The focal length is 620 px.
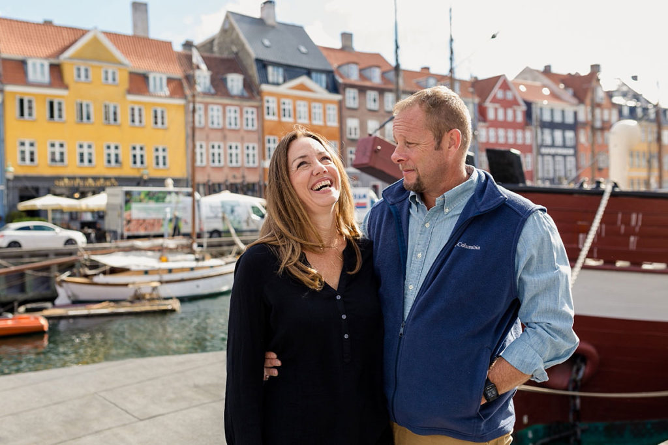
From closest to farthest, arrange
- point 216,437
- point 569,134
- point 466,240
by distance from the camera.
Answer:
point 466,240 → point 216,437 → point 569,134

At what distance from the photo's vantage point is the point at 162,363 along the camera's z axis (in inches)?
225

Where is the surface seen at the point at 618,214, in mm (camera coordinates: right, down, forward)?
(2620, -78, 5723)

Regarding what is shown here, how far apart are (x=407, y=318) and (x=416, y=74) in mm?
47595

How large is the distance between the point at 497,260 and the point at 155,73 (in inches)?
1342

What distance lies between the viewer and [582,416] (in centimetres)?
625

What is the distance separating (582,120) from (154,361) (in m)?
56.1

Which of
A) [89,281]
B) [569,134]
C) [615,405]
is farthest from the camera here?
[569,134]

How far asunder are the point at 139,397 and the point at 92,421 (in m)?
0.53

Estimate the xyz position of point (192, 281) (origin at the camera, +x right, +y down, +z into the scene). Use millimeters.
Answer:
(-4588, 1928, 20203)

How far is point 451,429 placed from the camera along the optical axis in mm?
2096

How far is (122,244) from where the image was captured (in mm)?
22141

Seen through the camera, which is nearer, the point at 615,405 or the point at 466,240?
the point at 466,240

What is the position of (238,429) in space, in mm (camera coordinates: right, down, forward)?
(-312, 675, 2029)

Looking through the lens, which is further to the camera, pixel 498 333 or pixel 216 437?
pixel 216 437

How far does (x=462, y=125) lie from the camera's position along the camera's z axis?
2287mm

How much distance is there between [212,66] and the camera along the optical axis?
123 ft

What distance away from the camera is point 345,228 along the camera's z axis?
2.39m

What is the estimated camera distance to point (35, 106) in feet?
99.2

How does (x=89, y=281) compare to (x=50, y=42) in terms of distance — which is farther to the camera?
(x=50, y=42)

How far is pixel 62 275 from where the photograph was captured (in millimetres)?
19297

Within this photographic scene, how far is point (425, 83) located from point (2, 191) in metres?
29.0

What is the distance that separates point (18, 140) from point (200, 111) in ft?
31.3
